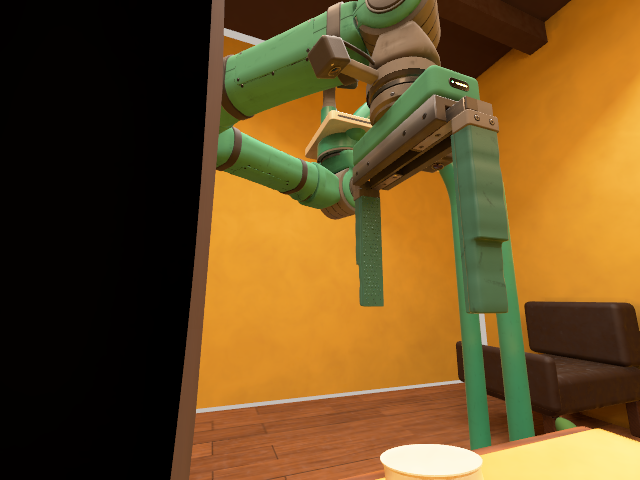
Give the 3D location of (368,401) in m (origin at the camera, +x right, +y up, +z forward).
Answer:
(0.461, -1.535, 2.744)

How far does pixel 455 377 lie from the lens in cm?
350.3

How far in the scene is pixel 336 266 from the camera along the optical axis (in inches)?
126.83

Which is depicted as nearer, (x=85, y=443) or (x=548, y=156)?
(x=85, y=443)

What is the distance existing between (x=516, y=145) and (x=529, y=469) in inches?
147.79

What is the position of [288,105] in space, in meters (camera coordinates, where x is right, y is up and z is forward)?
(-0.369, 1.577, 3.384)

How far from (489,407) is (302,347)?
179.8 centimetres

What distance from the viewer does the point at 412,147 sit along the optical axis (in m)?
0.237

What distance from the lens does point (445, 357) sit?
3505 mm

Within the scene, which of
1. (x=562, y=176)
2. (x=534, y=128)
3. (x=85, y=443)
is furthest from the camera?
(x=534, y=128)

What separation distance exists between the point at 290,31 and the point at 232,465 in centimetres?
210.1

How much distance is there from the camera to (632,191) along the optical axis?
2.303m

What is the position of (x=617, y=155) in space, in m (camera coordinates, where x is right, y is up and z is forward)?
(2.482, 0.705, 2.408)

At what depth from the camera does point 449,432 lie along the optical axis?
212.0 centimetres

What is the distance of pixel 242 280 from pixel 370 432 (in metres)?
1.683

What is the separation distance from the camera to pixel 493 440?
2007 millimetres

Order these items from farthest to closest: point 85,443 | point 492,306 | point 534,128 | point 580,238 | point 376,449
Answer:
1. point 534,128
2. point 580,238
3. point 376,449
4. point 492,306
5. point 85,443

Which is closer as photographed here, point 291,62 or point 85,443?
point 85,443

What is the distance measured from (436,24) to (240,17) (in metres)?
3.620

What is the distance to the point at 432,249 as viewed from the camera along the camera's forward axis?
12.268 feet

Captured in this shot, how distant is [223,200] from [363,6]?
9.311ft

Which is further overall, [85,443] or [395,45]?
[395,45]

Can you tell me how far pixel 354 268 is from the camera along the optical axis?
329.5 centimetres
